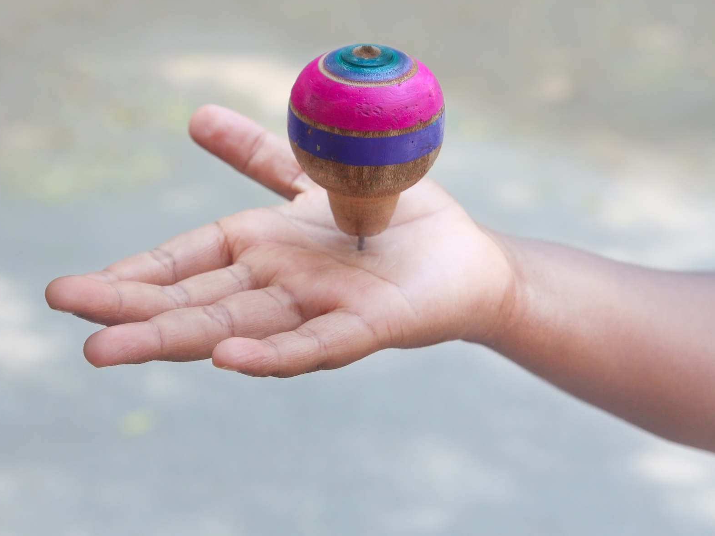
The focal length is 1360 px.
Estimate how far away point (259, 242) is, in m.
0.477
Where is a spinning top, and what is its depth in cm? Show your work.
Location: (365, 131)
Opposite edges: (362, 248), (369, 44)
Size in pixels = √((369 - 362)² + (248 - 44)²) = 204 px
Real size ≈ 6.5 cm
Distance from the camera = focal length × real size / size in pixels = 1360 × 6.5 / 204 = 43.3 cm
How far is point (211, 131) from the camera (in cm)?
53.3
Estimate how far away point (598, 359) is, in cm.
46.8
